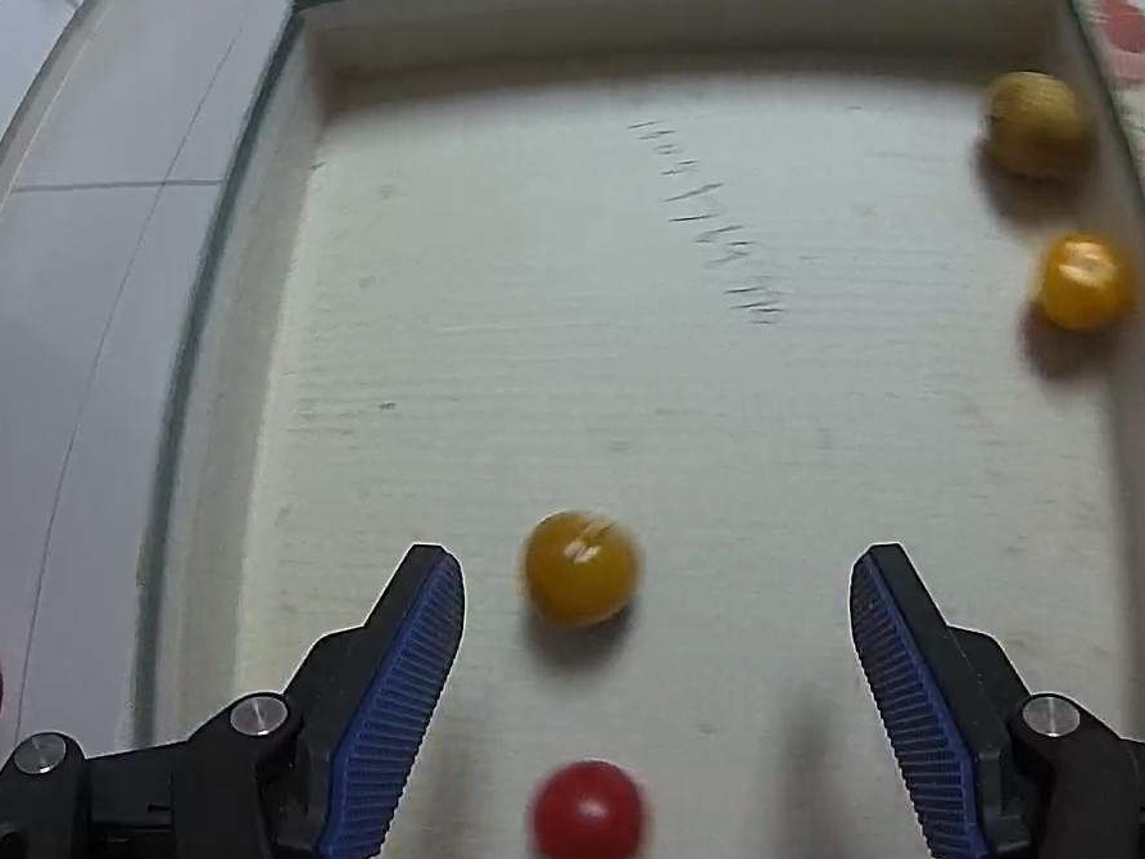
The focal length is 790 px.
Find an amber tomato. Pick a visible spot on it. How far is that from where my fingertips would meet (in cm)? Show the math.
Where the fingertips would meet: pixel (655, 561), depth ≈ 13.1 cm
Amber tomato: pixel (579, 568), depth ≈ 14.3 cm
Forward = object depth - fingertip depth = 14.3 - 13.1 = 1.2 cm
Right of the fingertips ≈ -1.4 cm
Down from the fingertips ≈ 0.5 cm
Straight-line distance = √(forward² + right² + down²) = √(1.2² + (-1.4)² + 0.5²) = 1.9 cm
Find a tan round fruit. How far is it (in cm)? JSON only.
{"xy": [1036, 122], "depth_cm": 16.6}
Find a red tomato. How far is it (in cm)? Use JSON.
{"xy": [587, 817], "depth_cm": 12.2}
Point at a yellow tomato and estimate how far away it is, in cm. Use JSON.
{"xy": [1084, 280], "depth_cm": 15.3}
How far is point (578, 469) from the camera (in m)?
0.166
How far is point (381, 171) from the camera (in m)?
0.200
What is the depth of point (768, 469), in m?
0.163
